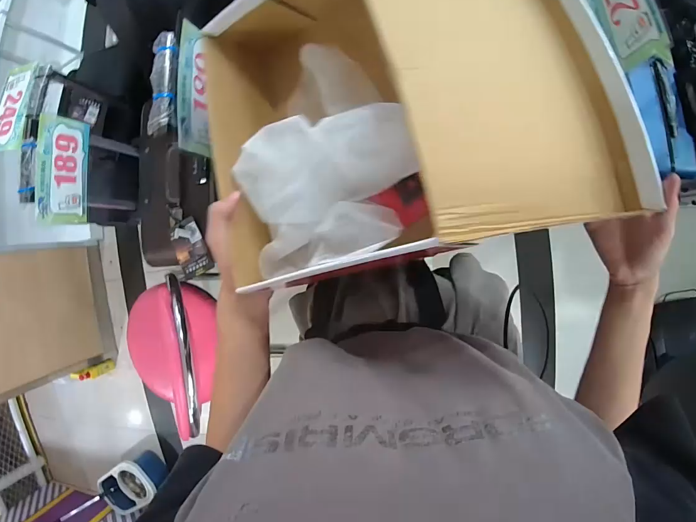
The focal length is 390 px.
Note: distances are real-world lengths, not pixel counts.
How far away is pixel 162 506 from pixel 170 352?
0.592 metres

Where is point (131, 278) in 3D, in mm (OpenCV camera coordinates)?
(-1137, 72, 1811)

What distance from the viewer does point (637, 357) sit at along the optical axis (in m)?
0.332

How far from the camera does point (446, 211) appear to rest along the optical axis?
253 mm

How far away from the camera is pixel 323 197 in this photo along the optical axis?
0.373 m

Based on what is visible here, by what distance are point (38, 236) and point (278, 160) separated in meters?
1.635

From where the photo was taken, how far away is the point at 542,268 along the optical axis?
1.469 meters

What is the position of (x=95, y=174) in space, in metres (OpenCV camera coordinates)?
(-0.626, -0.233, 0.804)

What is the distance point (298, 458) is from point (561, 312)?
1.582m

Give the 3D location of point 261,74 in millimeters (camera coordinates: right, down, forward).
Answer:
(-105, -239, 442)

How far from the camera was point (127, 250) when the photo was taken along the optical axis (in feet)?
5.915

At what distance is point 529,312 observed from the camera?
151.1cm

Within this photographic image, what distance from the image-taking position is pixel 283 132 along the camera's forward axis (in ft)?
1.110

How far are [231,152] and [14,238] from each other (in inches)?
63.62

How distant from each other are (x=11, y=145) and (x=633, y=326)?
1.058 meters

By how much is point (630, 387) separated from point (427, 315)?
26.6 cm

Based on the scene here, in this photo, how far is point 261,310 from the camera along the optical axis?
0.407m

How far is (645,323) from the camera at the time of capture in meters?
0.328
